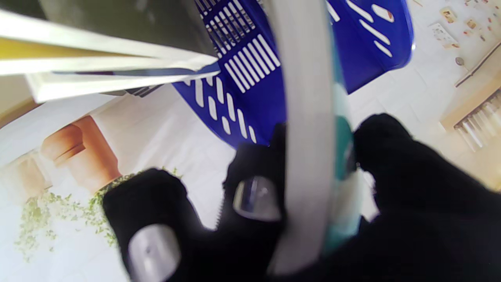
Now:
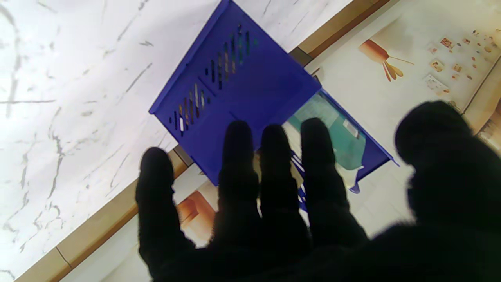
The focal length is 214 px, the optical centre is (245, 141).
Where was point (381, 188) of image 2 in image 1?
hidden
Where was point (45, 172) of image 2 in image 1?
out of view
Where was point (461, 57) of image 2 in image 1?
[476, 14]
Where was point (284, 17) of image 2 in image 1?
out of view
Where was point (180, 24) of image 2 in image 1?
out of view
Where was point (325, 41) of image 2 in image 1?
out of view
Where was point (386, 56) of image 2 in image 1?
out of view
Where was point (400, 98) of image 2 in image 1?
hidden
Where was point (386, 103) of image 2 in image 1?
hidden
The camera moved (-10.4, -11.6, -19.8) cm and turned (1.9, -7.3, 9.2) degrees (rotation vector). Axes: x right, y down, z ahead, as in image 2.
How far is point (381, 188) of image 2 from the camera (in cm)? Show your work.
Same point in image 1: hidden, so can't triangulate
Depth ≈ 57.2 cm
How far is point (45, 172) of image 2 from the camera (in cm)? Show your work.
Same point in image 1: out of view, so can't triangulate
Depth ≈ 22.7 cm
